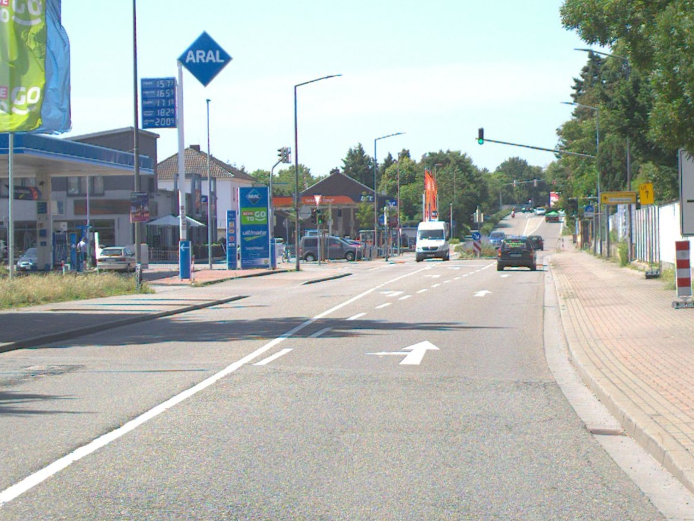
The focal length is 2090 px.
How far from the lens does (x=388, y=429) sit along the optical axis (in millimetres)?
16554

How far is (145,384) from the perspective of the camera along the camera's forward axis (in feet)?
71.4

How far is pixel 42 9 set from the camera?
48.2 meters

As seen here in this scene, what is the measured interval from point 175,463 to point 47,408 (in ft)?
16.2

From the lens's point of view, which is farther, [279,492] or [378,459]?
[378,459]

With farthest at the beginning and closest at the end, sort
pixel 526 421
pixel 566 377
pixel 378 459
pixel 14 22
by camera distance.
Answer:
pixel 14 22, pixel 566 377, pixel 526 421, pixel 378 459

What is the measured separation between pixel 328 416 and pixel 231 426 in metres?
1.14

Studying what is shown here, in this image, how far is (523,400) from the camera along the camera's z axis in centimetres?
1924

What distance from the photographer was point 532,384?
20861 mm

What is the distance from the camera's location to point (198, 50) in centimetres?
7778

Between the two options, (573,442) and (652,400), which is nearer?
(573,442)

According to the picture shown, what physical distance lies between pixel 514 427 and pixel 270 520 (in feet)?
18.5

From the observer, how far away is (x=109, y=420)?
692 inches

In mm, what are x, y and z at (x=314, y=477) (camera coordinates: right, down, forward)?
(-206, 1372, 13288)

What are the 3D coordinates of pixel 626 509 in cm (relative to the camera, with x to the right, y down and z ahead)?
(157, 139, 1167)

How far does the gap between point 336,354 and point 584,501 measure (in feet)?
45.9

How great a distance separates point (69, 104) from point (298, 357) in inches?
1098

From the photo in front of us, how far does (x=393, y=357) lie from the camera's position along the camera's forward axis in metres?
25.6

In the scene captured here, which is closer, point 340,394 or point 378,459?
point 378,459

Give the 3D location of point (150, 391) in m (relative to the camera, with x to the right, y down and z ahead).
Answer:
(-1.95, 1.29, 20.73)

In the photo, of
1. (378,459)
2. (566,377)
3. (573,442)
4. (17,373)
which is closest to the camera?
(378,459)

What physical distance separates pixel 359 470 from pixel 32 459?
2.39 m

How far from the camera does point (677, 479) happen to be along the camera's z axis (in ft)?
43.9
